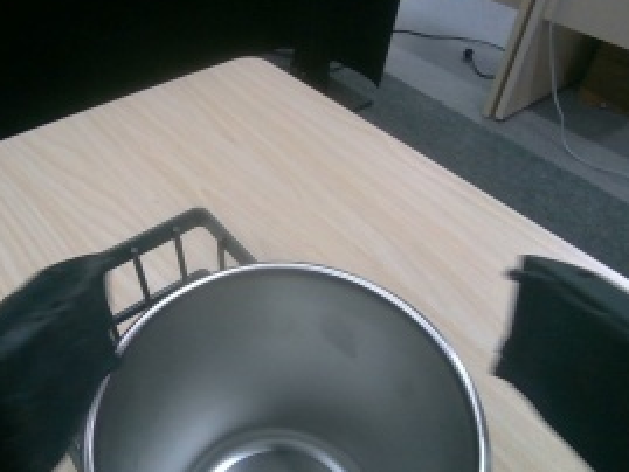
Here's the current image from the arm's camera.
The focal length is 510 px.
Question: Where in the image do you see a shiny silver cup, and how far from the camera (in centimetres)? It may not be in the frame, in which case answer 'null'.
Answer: (286, 398), 17 centimetres

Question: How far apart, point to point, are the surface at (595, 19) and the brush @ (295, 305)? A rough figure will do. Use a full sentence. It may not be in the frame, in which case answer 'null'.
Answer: null

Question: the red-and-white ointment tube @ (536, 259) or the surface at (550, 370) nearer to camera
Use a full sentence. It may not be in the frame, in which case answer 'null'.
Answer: null

